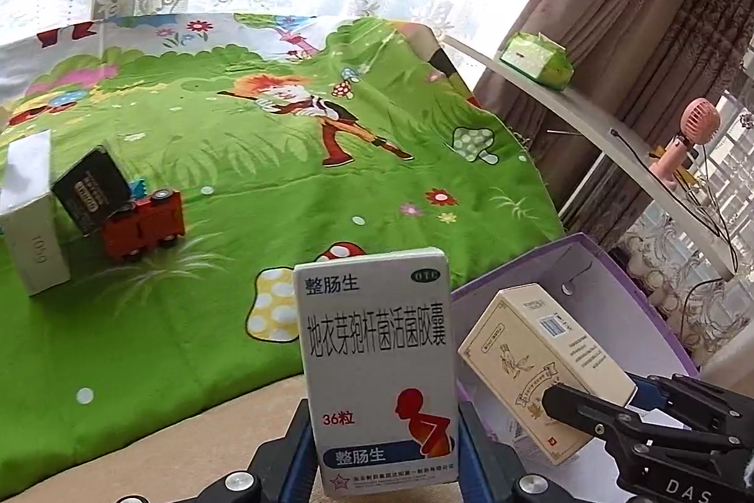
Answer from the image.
Give your best guess for how wide the tall white box at <378, 351> is. No need to be exact. Write numbers in words. Answer: Thirty-nine millimetres.
Out of the cartoon-print cloth and the tall white box at <378, 351>, which is closer in? Answer: The tall white box.
